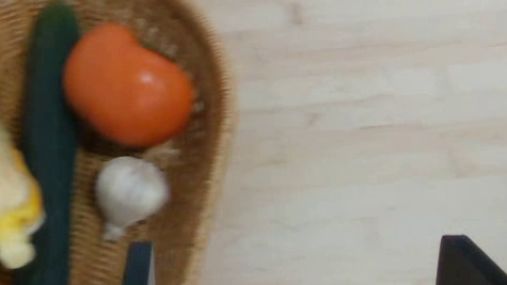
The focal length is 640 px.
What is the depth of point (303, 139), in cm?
49.8
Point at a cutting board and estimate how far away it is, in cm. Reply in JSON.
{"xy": [382, 144], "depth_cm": 49.7}
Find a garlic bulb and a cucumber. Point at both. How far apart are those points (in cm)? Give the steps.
Garlic bulb: at (132, 189), depth: about 42.2 cm
Cucumber: at (50, 123), depth: about 44.4 cm
Difference in the image plane: about 7.4 cm
Depth difference = 44.4 - 42.2 = 2.2 cm
Distance = sqrt(difference in the image plane^2 + depth difference^2) = sqrt(7.4^2 + 2.2^2) = 7.7 cm
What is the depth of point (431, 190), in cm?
48.4
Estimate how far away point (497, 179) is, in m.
0.488
